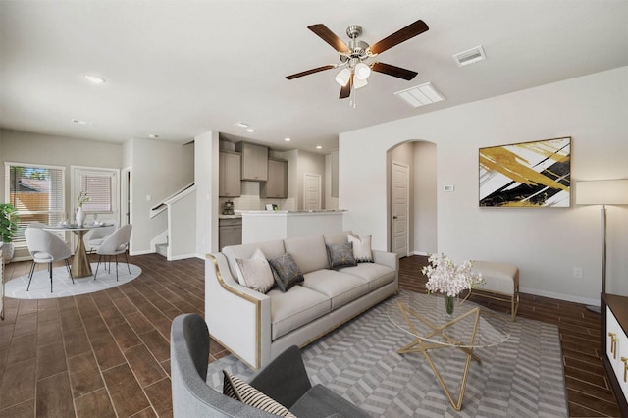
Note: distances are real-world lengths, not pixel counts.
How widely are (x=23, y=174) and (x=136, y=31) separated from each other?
5632 millimetres

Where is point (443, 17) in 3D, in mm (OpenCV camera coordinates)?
(1057, -1572, 2158)

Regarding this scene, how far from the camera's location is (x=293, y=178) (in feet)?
24.2

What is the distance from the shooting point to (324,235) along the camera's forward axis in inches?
134

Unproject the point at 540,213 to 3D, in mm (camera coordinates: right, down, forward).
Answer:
(3009, 59, 3504)

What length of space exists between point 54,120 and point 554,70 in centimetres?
764

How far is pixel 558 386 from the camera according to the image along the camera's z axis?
1804 millimetres

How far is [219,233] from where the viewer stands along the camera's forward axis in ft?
18.8

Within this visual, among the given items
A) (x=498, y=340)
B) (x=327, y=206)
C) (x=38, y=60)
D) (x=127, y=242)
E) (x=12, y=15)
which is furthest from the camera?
(x=327, y=206)

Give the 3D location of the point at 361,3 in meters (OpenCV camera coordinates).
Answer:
(0.36, -1.57, 2.01)

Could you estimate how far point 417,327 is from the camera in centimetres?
190

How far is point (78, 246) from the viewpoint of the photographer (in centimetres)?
430

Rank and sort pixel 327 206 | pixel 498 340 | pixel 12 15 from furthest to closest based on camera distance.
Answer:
pixel 327 206 → pixel 12 15 → pixel 498 340

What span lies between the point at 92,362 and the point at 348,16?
342 centimetres

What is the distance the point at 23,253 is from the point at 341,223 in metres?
6.75

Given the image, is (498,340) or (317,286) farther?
(317,286)

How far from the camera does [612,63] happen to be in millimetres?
2875

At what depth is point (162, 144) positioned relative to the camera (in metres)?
6.50

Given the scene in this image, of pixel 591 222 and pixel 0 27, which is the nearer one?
pixel 0 27

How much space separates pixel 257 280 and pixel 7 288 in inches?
163

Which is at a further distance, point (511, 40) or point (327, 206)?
point (327, 206)

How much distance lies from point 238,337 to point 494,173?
391 cm

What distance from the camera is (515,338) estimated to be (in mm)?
2424
